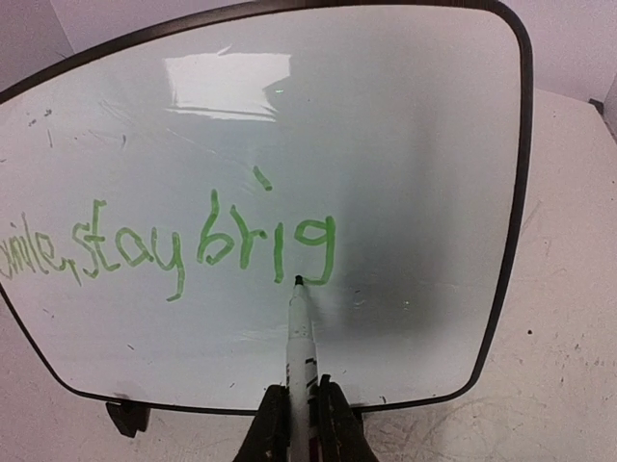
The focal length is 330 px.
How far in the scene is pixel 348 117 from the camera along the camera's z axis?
108mm

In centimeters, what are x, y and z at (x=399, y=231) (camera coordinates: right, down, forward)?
(3.8, -0.1, 12.6)

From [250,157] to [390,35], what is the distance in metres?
0.065

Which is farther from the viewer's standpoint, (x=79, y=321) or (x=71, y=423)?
(x=71, y=423)

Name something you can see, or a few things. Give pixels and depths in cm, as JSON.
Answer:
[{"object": "pen", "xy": [301, 336], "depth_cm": 10.7}]

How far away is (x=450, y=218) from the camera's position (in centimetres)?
12.2

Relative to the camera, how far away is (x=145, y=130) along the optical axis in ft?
0.367

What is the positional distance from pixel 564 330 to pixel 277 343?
9.05 inches

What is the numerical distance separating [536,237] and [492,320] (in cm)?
16.8

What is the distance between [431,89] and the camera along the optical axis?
101 millimetres

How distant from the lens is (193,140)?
4.46 inches

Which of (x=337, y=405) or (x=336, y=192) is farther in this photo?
(x=336, y=192)

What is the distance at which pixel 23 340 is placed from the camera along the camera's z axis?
0.249m

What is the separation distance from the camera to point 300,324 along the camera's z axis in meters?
0.115

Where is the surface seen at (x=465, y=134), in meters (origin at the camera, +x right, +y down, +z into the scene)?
(0.060, -0.037, 0.107)

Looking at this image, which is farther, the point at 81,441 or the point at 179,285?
the point at 81,441

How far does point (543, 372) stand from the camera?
0.616 ft

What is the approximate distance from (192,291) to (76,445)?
0.207 m
